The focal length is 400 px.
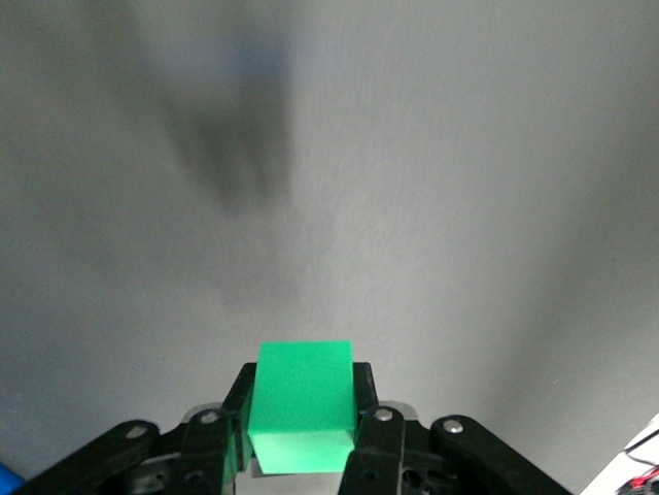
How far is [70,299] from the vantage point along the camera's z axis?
223 millimetres

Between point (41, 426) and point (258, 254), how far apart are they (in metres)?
0.226

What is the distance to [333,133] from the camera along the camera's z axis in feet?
0.600

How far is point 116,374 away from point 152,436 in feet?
0.614

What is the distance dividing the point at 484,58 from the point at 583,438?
17.40 inches

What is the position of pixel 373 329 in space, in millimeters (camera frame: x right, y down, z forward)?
(28, 53, 272)

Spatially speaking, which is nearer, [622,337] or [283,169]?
[283,169]

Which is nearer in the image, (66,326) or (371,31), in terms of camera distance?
(371,31)

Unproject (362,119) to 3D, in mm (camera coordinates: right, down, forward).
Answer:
(14, -60, 180)

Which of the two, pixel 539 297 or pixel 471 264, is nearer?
pixel 471 264

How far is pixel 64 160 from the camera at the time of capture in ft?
0.572

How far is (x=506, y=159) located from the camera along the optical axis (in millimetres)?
202

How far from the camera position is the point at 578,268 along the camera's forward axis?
0.260m

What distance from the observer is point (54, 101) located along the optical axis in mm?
160

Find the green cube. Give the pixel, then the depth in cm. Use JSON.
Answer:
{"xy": [305, 405], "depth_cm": 12.8}

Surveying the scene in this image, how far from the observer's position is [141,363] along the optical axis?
0.863 ft

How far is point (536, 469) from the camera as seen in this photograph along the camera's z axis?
9.2cm

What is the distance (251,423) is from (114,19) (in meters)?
0.151
